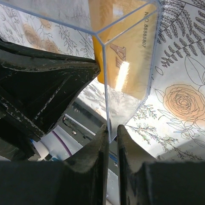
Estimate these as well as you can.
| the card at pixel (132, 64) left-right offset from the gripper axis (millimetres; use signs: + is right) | 16 |
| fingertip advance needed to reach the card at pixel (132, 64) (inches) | 2 |
